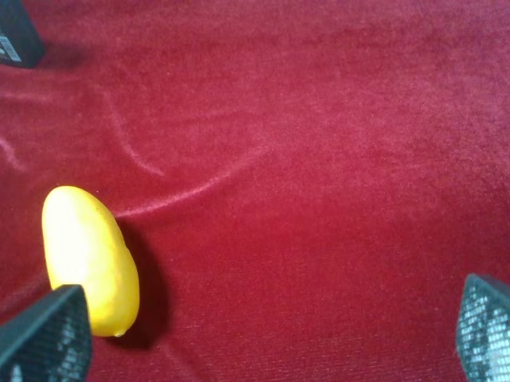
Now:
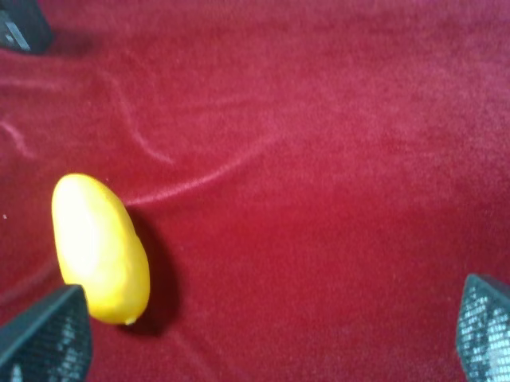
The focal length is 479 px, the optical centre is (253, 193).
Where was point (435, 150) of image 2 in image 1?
[421, 162]
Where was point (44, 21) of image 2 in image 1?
[35, 35]
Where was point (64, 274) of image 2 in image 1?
[53, 286]
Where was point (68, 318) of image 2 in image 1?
on the gripper
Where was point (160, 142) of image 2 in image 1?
[150, 155]
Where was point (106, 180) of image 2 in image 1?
[96, 192]
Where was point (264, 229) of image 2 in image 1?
[254, 240]
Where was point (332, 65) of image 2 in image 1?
[320, 78]
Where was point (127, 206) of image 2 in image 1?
[118, 218]
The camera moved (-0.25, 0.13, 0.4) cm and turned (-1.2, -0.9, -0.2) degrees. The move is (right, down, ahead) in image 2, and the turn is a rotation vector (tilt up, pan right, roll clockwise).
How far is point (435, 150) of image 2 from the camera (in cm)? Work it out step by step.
Same point in image 1: (421, 162)
Lens distortion: small
With the camera's turn undone = (421, 162) rotated by (1.2, 0.9, 0.2) degrees = (430, 152)
Shift in x = 430 - 435 = -5 px, too small to triangulate
Depth ~ 42.2 cm
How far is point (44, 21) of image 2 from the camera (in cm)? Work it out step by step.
Same point in image 1: (35, 35)
Lens distortion: small
With the camera's turn undone = (35, 35) rotated by (1.2, 0.9, 0.2) degrees = (43, 24)
Shift in y = 24 - 21 = 3 px, too small to triangulate
Depth ~ 51.3 cm
